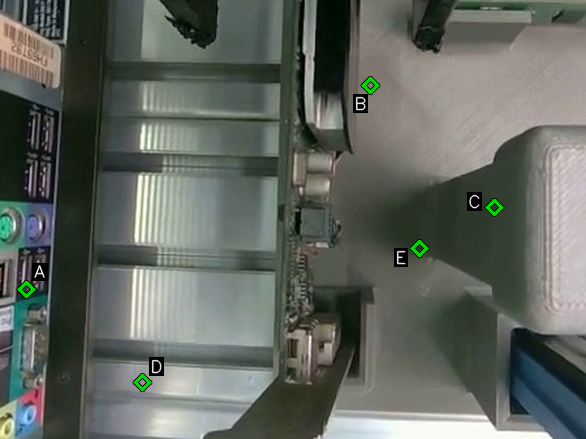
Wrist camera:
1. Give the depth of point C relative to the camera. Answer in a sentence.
Point C has a depth from the camera of 8.2 centimeters.
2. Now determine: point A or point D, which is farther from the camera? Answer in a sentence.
In terms of distance to the camera, between point A and point D the larger belongs to point D.
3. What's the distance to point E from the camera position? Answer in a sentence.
In camera coordinates, point E has a depth of 20.6 centimeters.
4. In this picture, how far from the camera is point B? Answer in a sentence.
From where the picture was taken, point B is about 20.8 centimeters away.
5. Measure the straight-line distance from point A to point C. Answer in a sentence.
The distance from point A to point C is 17.3 centimeters.
